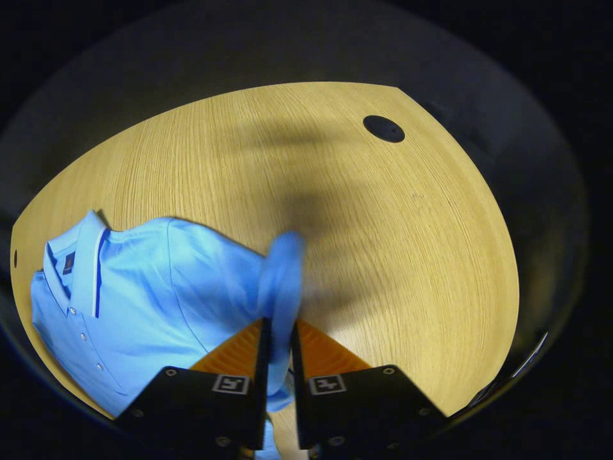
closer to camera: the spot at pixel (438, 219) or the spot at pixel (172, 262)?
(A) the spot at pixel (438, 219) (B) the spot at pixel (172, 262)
B
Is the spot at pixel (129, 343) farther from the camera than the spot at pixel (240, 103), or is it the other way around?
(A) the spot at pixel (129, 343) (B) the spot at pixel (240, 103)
B
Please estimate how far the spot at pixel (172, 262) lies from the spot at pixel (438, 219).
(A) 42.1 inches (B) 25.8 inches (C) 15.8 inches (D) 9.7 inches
D
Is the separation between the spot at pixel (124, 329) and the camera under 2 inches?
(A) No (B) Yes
A
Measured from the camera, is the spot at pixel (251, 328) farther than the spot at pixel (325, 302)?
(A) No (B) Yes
A
